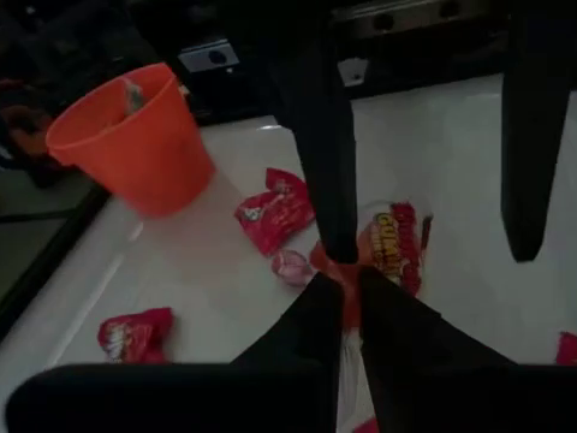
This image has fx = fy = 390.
Out of the surface at [197, 46] and the surface at [90, 284], closest to the camera is the surface at [197, 46].
Of the surface at [140, 267] and the surface at [356, 39], the one nearer the lens is the surface at [356, 39].
Looking through the camera, the surface at [249, 243] is about 37.4 cm away.
The camera sees the surface at [392, 176] at a depth of 36.6 cm.
